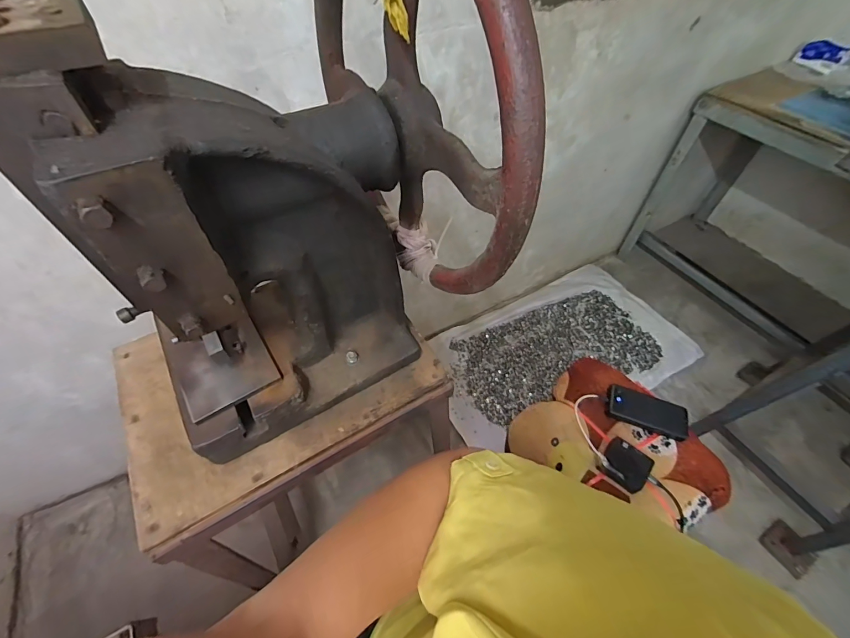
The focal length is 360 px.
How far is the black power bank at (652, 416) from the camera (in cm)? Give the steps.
Edge pixels: (606, 398), (688, 427)
Physical size ≈ 18.5 cm
Size in the image = √((688 − 606)² + (427 − 398)²) = 87 px
Depth = focal length × physical size / size in the image = 360 × 18.5 / 87 = 76.6 cm
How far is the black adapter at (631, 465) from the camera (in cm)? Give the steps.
Edge pixels: (603, 451), (647, 481)
Physical size ≈ 10.0 cm
Size in the image = √((647 − 603)² + (481 − 451)²) = 53 px
Depth = focal length × physical size / size in the image = 360 × 10.0 / 53 = 67.9 cm
